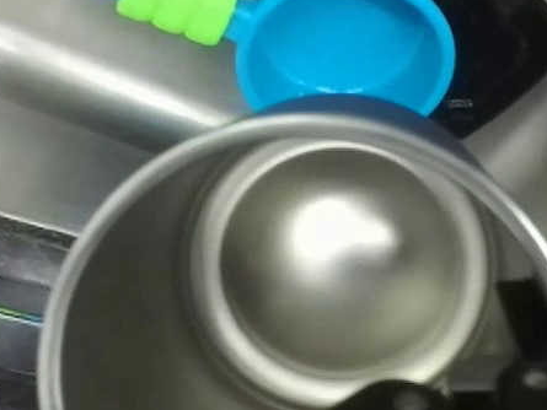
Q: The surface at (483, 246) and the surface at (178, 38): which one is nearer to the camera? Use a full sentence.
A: Between the surface at (483, 246) and the surface at (178, 38), the one that comes first in depth is the surface at (483, 246).
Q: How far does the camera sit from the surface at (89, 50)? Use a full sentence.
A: The range from the camera to the surface at (89, 50) is 56.2 cm.
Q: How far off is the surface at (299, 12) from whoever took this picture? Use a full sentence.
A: The distance from the camera to the surface at (299, 12) is 50.7 cm.
